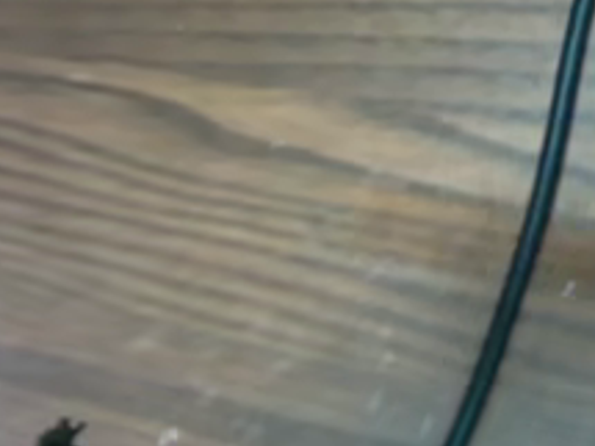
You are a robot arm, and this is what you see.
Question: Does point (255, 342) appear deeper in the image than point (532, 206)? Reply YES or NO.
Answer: YES

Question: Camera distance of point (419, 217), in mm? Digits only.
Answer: 195

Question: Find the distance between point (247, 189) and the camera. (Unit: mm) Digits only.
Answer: 214

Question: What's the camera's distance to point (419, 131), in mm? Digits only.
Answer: 193

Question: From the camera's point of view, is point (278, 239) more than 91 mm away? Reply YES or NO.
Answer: YES

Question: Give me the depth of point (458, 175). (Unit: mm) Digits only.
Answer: 190

